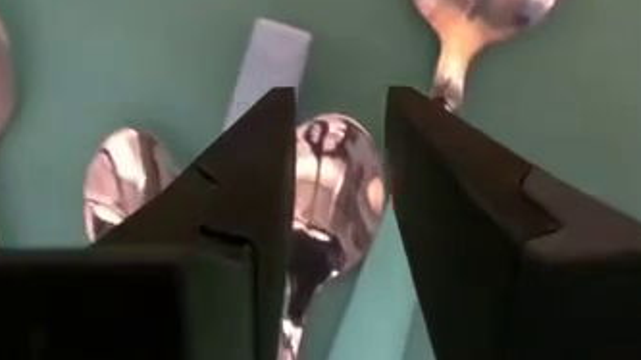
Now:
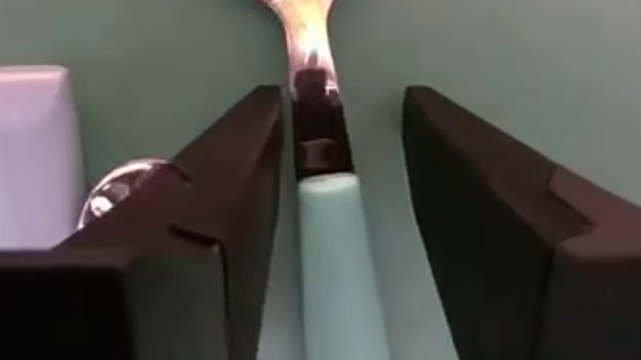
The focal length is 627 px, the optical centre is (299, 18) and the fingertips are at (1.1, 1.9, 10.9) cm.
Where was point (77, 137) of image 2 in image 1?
[299, 83]
